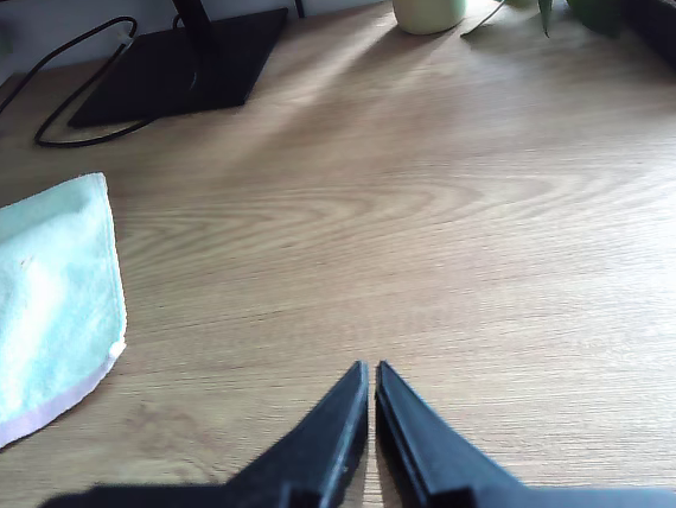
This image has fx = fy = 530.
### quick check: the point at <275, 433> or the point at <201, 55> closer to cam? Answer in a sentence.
The point at <275, 433> is in front.

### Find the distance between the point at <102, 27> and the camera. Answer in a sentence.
That's 60.6 cm.

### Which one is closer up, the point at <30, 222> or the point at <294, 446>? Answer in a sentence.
The point at <294, 446> is closer.

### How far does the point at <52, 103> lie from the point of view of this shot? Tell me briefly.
Roughly 57.2 cm from the viewpoint.

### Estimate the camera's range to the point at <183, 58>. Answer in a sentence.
The point at <183, 58> sits about 54.3 cm away.

